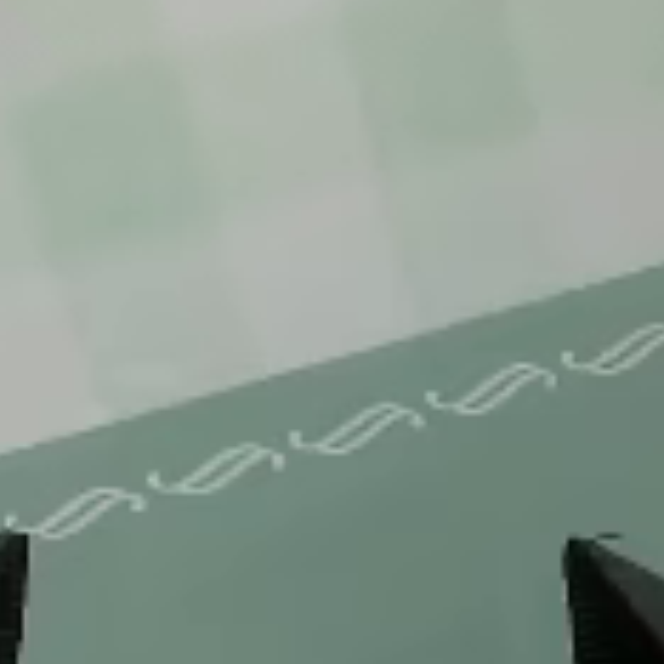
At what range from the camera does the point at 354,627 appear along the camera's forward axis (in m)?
0.331

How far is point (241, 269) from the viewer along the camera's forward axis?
0.316 m

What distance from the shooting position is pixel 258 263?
0.316 meters

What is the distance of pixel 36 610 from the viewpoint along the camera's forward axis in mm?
319

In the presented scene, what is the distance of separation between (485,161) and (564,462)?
0.076 metres

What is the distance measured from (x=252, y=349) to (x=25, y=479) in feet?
0.199

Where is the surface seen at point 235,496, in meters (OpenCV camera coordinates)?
(-0.023, 0.039, 0.322)

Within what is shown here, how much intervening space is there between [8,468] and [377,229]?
10.2 cm

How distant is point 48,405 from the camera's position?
1.029ft

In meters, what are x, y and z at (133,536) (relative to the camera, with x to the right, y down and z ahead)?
(-0.047, 0.048, 0.320)

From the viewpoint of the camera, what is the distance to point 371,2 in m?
0.312

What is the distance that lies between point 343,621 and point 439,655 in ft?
0.086

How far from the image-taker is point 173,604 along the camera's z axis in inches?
12.74

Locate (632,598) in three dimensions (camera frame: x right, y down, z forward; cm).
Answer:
(2.2, 2.0, 10.1)

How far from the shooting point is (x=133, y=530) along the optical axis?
320mm

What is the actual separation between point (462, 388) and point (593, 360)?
1.29 inches

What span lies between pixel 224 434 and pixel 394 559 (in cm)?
5.2

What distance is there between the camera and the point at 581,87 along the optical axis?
321mm
